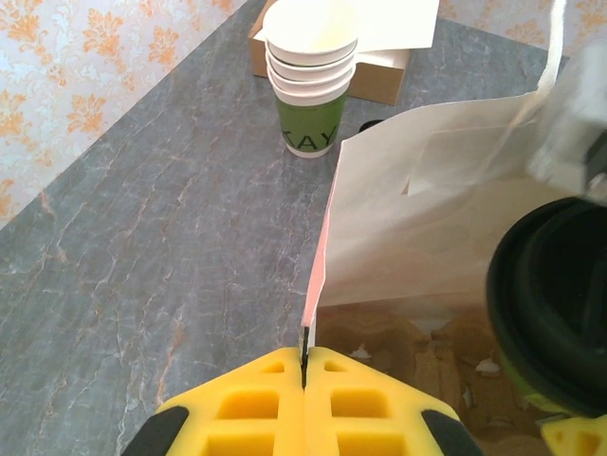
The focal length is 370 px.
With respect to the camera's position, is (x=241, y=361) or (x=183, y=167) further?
(x=183, y=167)

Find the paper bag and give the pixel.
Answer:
[427,209]

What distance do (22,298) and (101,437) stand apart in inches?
6.57

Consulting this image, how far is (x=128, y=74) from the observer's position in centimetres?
47.9

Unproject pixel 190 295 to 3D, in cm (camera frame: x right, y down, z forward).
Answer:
(-11.0, 6.8, 37.6)

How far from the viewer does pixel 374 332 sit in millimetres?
283

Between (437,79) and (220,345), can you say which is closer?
(220,345)

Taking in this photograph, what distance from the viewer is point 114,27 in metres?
0.432

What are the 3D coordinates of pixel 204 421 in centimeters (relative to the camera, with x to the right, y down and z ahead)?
(-1.5, 3.1, 6.0)

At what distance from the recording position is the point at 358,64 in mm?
455

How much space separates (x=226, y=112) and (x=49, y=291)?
0.294m

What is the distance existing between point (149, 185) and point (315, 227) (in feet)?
0.668

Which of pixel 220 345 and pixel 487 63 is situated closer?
pixel 220 345

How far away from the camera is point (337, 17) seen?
0.336 metres

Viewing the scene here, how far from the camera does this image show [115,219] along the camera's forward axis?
0.420m

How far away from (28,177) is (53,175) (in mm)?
28

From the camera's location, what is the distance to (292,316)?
0.363 metres

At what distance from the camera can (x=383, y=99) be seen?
491mm
